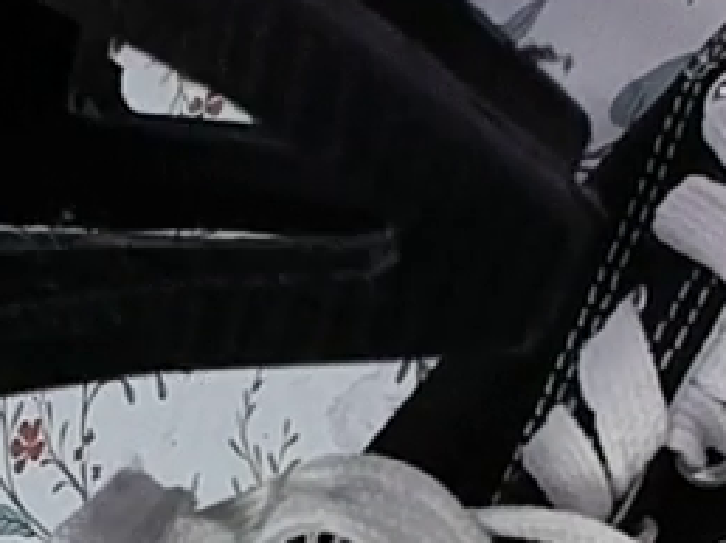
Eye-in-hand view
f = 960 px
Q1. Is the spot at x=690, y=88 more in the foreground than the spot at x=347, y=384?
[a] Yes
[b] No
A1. a

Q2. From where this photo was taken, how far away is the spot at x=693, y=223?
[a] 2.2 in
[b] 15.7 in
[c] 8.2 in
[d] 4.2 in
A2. d

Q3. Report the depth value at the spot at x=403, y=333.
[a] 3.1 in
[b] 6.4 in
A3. a

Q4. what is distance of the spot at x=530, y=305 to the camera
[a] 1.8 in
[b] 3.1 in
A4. b

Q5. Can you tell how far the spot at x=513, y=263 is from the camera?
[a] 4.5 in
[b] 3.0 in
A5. b

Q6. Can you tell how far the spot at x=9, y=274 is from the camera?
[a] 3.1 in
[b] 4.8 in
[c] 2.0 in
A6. a

